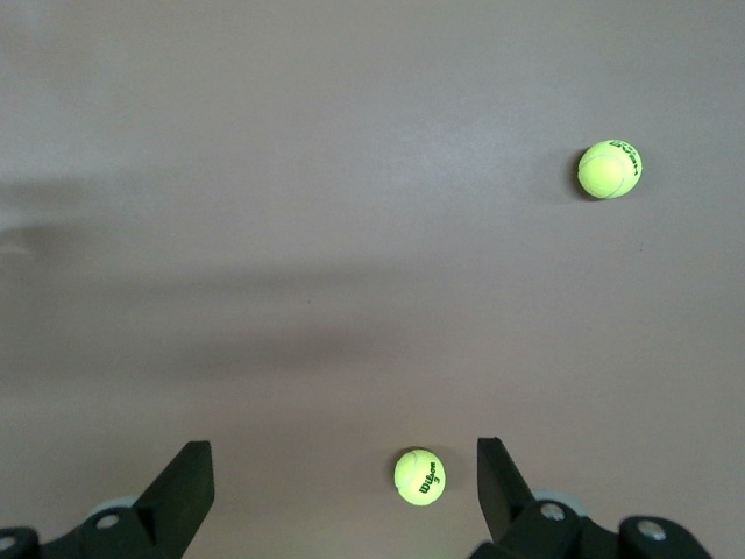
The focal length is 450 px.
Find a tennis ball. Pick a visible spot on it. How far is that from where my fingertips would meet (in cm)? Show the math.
Where the fingertips would meet: at (345, 445), depth ~ 16.4 cm
Tennis ball: at (609, 174), depth ~ 49.7 cm
Forward = object depth - fingertip depth = 49.7 - 16.4 = 33.3 cm
Right of the fingertips ~ 27.1 cm
Down from the fingertips ~ -17.9 cm
Straight-line distance = sqrt(forward**2 + right**2 + down**2) = sqrt(33.3**2 + 27.1**2 + (-17.9)**2) = 46.5 cm
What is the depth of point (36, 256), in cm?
59.7
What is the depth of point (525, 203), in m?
0.56
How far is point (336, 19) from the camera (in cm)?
52.5
